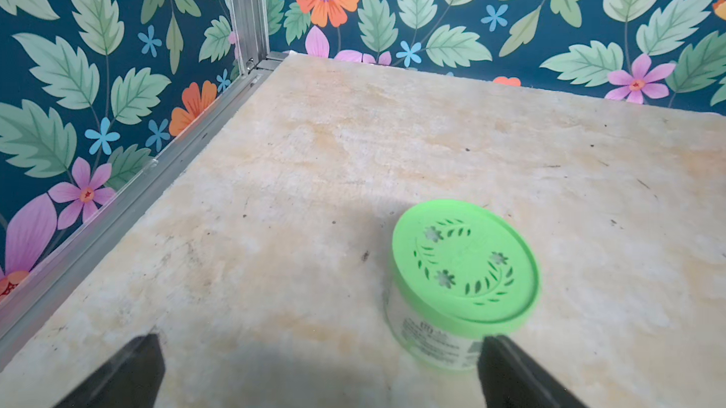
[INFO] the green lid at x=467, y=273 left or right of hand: Right
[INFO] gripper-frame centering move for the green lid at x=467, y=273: Right: 6.6 cm and down: 2.9 cm
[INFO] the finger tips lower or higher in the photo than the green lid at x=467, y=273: Lower
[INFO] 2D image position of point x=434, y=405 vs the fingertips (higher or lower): Lower
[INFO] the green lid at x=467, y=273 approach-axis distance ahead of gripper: 5.8 cm
